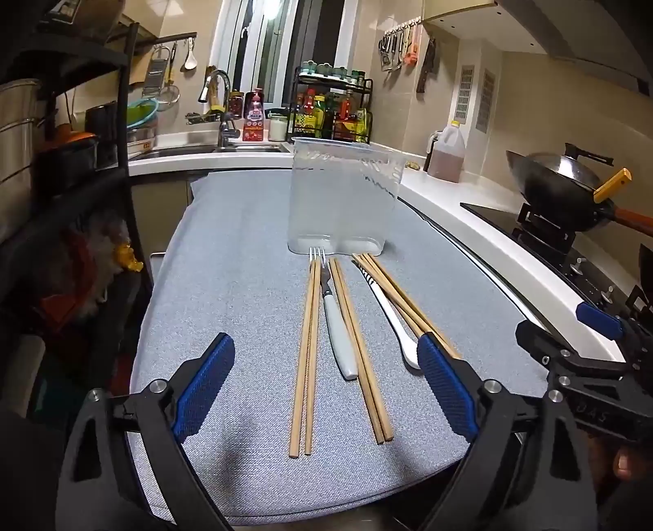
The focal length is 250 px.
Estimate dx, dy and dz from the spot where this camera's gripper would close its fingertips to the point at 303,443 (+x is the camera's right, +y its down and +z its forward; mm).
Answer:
(-16, 86, 8)

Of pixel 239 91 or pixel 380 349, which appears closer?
pixel 380 349

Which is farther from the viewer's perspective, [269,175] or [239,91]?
[239,91]

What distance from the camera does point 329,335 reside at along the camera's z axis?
0.225 metres

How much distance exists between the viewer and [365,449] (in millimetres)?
138

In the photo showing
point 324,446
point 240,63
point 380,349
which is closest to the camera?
point 324,446

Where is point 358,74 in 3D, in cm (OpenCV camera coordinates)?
(16.3, -99.3, 101.6)

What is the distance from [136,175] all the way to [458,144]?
116.1 centimetres

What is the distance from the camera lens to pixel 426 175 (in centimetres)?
85.3

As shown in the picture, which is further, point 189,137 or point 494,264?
point 189,137

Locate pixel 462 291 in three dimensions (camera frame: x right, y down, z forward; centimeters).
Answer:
(19.2, 3.7, 31.8)

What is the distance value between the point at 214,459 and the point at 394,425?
13.0 centimetres

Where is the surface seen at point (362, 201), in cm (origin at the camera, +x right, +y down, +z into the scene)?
(4.7, -8.6, 32.8)

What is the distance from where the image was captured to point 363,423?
0.156 meters

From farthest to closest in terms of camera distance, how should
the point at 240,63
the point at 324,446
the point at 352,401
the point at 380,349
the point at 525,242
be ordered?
1. the point at 240,63
2. the point at 525,242
3. the point at 380,349
4. the point at 352,401
5. the point at 324,446

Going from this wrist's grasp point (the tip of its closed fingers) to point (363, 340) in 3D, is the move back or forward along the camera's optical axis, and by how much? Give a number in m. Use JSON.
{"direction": "forward", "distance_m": 0.092}

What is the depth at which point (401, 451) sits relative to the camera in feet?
0.449

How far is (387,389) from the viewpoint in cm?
18.4

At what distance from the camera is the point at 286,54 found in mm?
1008

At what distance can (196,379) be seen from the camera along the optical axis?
0.073 meters

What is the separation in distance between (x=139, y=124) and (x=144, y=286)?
2.376ft

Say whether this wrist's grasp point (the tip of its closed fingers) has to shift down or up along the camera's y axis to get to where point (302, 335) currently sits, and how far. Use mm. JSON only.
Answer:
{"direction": "down", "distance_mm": 29}

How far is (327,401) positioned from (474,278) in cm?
30.6

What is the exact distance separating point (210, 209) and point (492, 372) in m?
0.515

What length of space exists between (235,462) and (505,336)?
31.2 centimetres

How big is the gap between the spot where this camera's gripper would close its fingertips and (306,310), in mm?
121

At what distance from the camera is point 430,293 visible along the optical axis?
305mm
